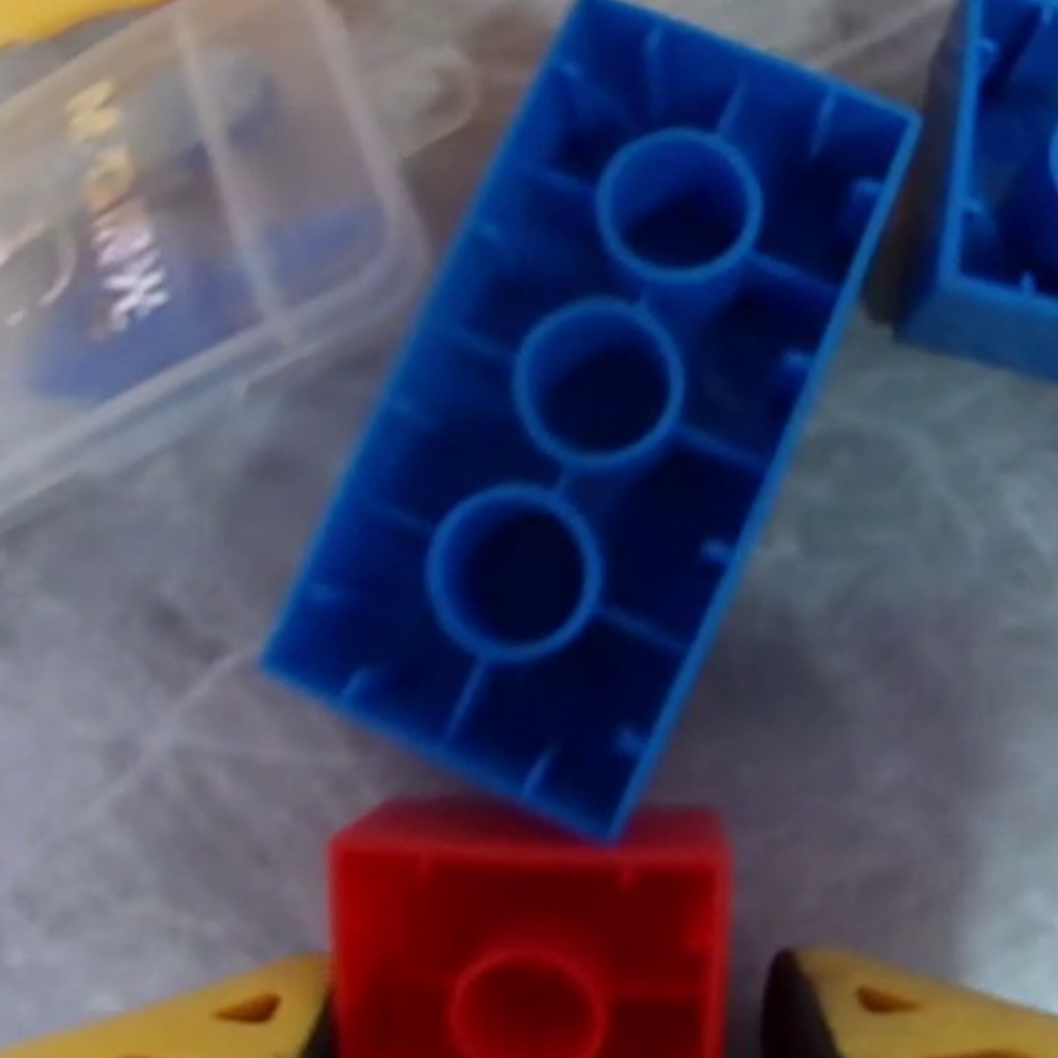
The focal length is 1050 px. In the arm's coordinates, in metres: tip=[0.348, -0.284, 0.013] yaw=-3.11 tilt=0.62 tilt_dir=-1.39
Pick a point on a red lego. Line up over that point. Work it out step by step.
Red lego: at (527, 905)
Where the gripper would land: (598, 991)
Offset right in the image: about -0.005 m
Offset up in the image: about 0.013 m
Image right, in the arm's axes = (cos(yaw), sin(yaw)) = (cos(-3.11), sin(-3.11)) = (-1.000, -0.032)
Image up, in the arm's axes = (-sin(yaw), cos(yaw)) = (0.032, -1.000)
Move = offset right * image right + offset up * image up = -0.005 * (-1.000, -0.032) + 0.013 * (0.032, -1.000) = (0.005, -0.013) m
New position = tip + move = (0.348, -0.284) + (0.005, -0.013) = (0.353, -0.297) m
Distance to move = sqrt(0.005^2 + (-0.013)^2) = 0.014 m
Lined up already (within 0.02 m)? 0.014 < 0.02, so yes
